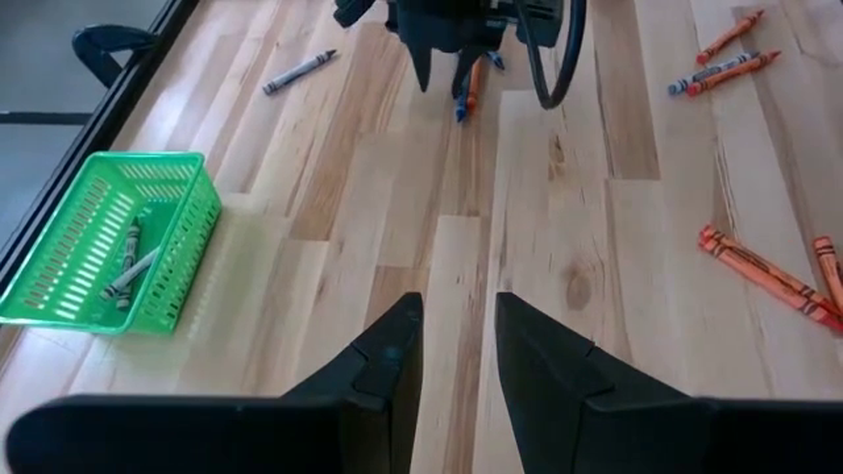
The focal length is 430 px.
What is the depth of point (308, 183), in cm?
39.0
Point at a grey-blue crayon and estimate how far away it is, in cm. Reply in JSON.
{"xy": [323, 58], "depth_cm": 46.4}
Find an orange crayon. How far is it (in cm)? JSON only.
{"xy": [744, 25], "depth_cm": 39.7}
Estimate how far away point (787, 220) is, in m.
0.310
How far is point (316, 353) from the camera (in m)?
0.312
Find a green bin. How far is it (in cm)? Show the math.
Pixel: (150, 186)
Endpoints: (103, 332), (120, 153)
Size in pixels = sqrt((120 - 103)**2 + (332 - 153)**2) = 180 px
Actual size ~ 15.0 cm
Depth = focal length * actual size / size in pixels = 430 * 15.0 / 180 = 35.8 cm
